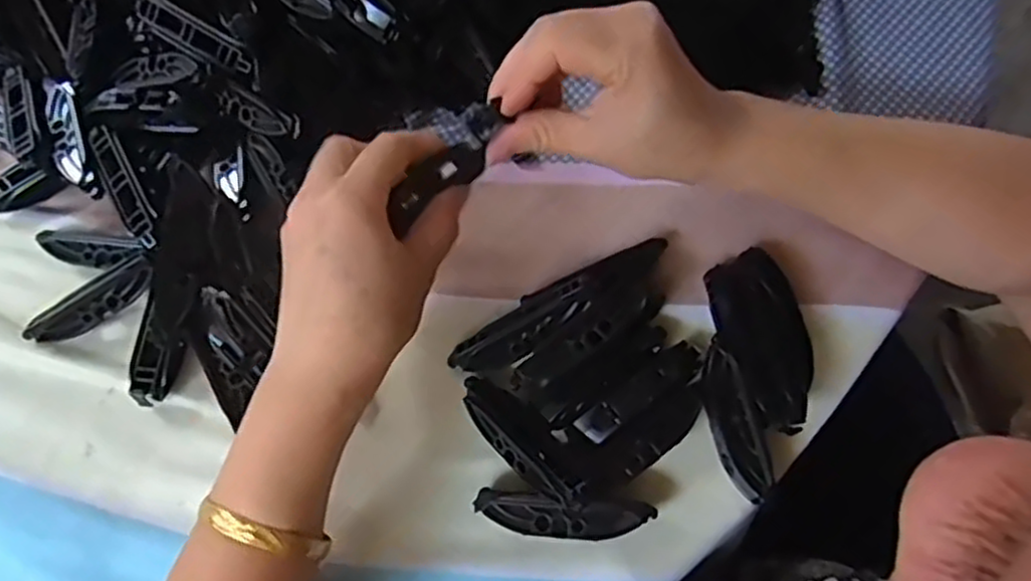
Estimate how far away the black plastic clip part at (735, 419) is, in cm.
34.5
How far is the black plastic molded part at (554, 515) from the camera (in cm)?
32.8
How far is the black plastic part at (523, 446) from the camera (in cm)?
34.0
